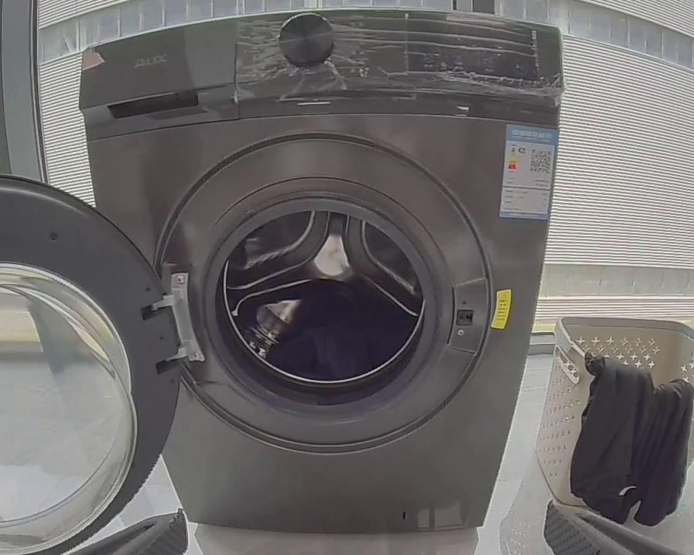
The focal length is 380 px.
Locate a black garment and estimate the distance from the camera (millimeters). column 630, row 450, 517 millimeters
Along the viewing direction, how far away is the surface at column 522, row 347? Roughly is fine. 496 millimeters
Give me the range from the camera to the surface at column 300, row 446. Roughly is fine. 561 millimeters
